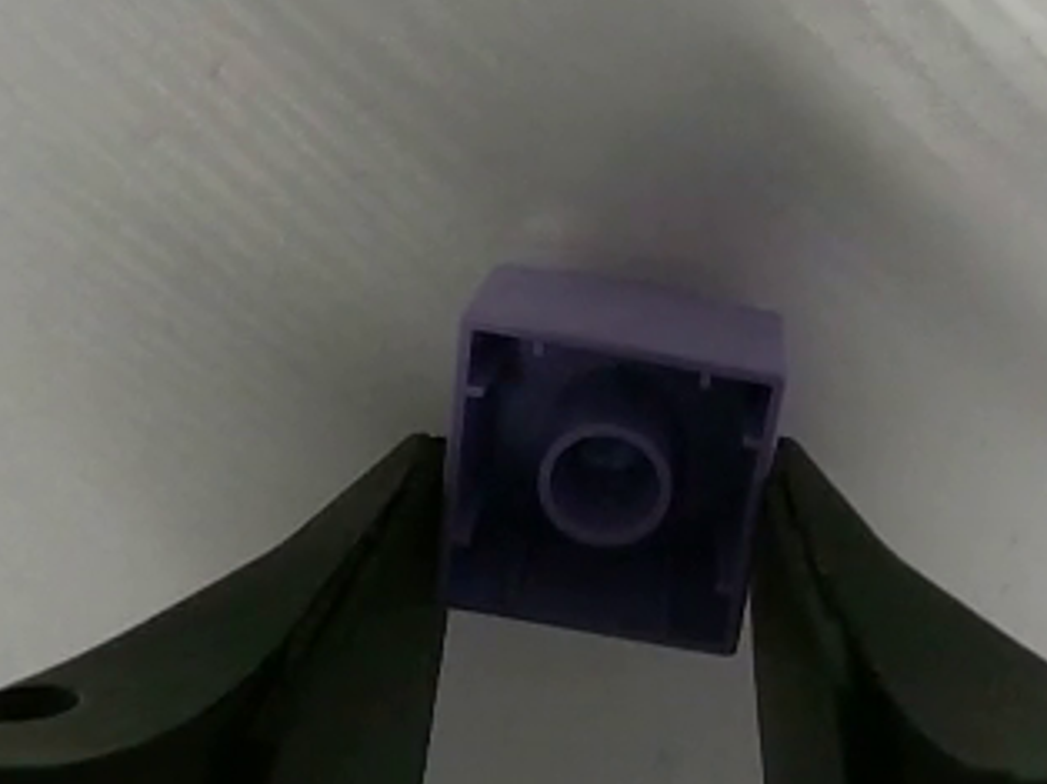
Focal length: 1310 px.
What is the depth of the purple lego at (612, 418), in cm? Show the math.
Actual span ~ 3.7 cm
Opposite edges: (580, 627), (634, 284)
Span in pixels = sqrt((634 - 580)**2 + (627 - 284)**2) = 347 px
Depth = focal length * actual span / span in pixels = 1310 * 3.7 / 347 = 14.0 cm
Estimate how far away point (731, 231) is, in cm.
14.5
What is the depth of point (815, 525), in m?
0.115
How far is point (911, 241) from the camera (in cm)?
14.5
